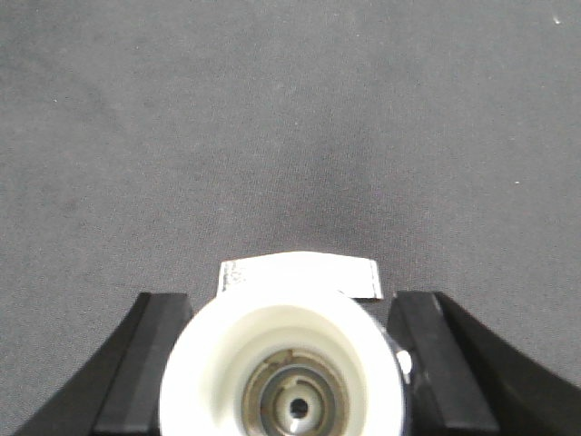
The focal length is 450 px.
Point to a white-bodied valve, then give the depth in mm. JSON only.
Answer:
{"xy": [283, 325], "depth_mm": 107}

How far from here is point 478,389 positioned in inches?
3.25

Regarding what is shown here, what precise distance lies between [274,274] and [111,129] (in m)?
0.415

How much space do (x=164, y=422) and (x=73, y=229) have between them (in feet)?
1.293

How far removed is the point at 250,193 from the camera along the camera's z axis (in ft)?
1.472

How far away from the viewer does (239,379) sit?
4.16 inches

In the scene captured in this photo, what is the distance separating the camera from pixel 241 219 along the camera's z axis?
43.6 cm

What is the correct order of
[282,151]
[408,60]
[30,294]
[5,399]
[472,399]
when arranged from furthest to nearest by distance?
[408,60] > [282,151] > [30,294] > [5,399] > [472,399]

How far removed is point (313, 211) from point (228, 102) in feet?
0.533

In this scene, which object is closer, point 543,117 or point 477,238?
point 477,238

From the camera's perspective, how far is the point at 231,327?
98 mm

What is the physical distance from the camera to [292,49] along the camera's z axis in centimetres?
53.8

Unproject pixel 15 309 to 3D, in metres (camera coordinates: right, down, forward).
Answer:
(-0.238, 0.092, 0.393)

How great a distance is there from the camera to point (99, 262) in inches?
16.29

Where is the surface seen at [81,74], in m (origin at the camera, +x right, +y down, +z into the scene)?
(-0.237, -0.146, 0.514)

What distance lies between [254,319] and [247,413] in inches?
0.88

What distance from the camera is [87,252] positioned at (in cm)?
41.7

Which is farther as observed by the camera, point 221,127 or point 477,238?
point 221,127
